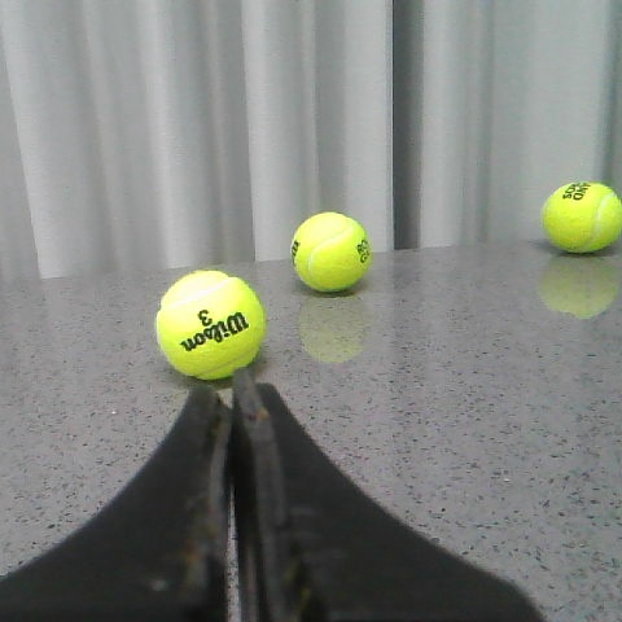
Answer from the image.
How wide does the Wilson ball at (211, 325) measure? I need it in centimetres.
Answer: 6.8
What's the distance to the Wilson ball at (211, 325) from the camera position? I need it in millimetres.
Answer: 370
